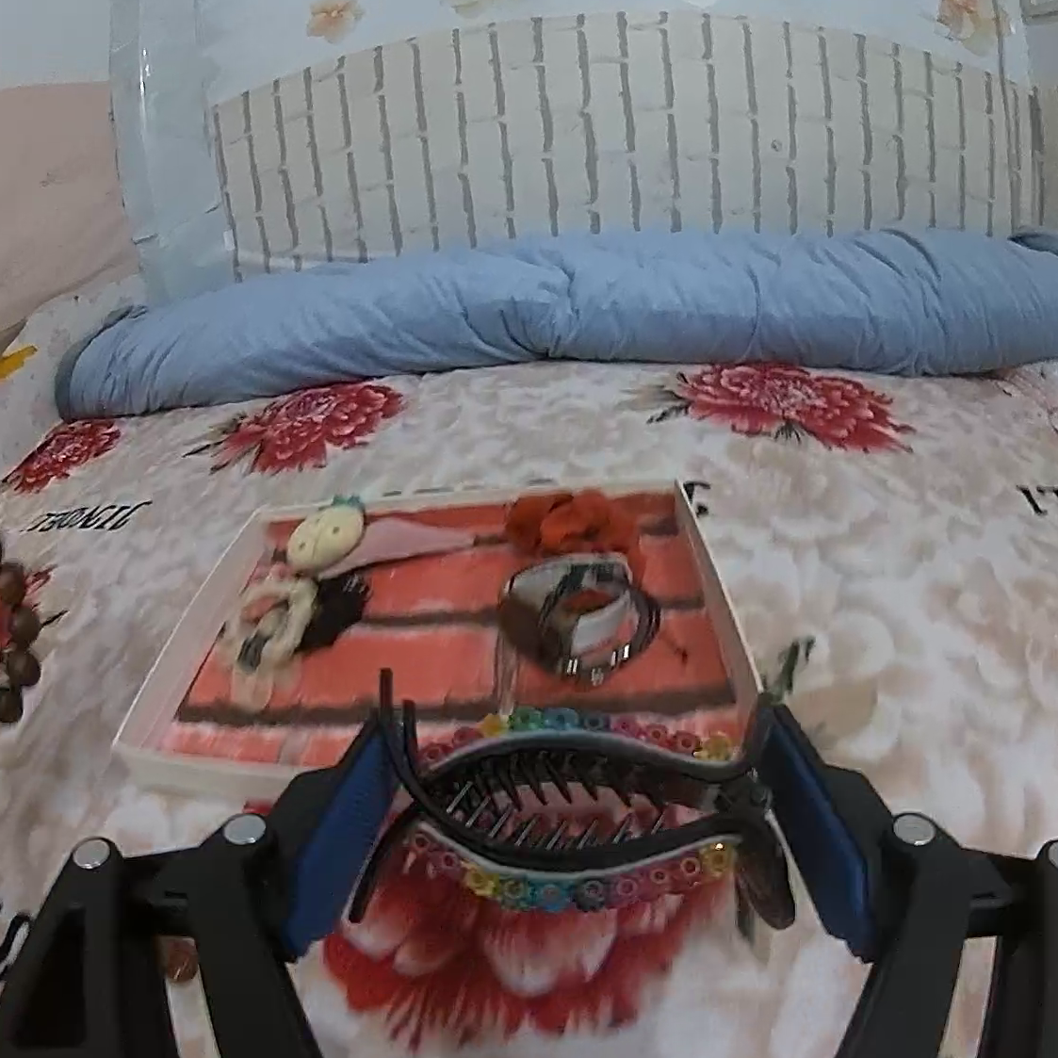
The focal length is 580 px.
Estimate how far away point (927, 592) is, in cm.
33.5
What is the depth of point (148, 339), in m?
0.768
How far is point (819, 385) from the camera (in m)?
0.661
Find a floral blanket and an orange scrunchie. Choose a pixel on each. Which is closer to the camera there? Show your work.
Floral blanket: pixel (1043, 634), depth ~ 29.0 cm
Orange scrunchie: pixel (561, 523), depth ~ 35.2 cm
Depths: 29.0 < 35.2
Closer to the camera: floral blanket
